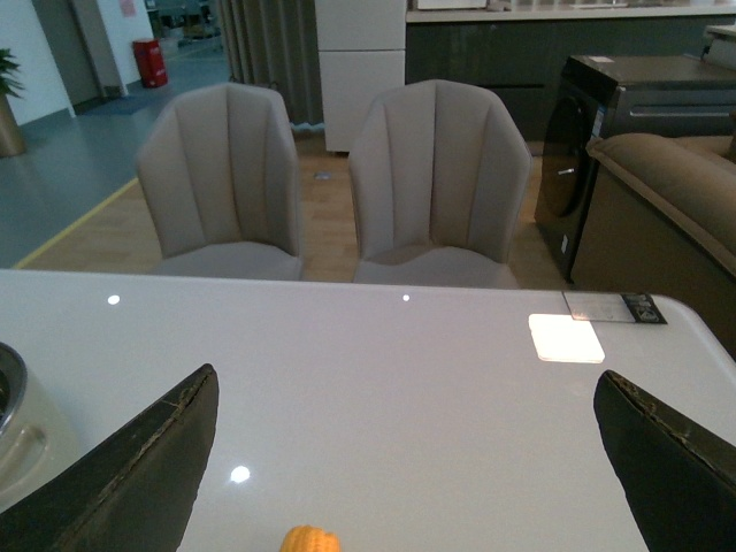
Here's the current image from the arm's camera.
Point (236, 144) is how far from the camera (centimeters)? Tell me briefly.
Relative to the camera, point (236, 144) sits at a depth of 118.0 cm.
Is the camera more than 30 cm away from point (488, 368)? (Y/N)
Y
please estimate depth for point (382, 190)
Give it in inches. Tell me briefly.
From where the picture was taken, point (382, 190) is about 45.6 in away.
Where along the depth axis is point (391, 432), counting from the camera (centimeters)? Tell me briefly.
Point (391, 432) has a depth from the camera of 52.1 cm.
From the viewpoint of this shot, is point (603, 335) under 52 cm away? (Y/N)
N
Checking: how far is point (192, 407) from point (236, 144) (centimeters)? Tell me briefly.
From point (192, 407) to point (236, 144) it is 119.9 cm.
